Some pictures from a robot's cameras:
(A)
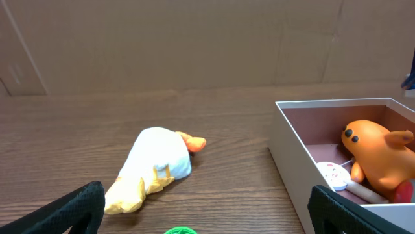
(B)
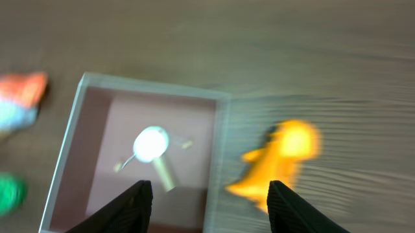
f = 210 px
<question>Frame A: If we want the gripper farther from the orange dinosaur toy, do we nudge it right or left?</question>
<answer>left</answer>
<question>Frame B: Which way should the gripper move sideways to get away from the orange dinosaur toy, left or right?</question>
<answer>left</answer>
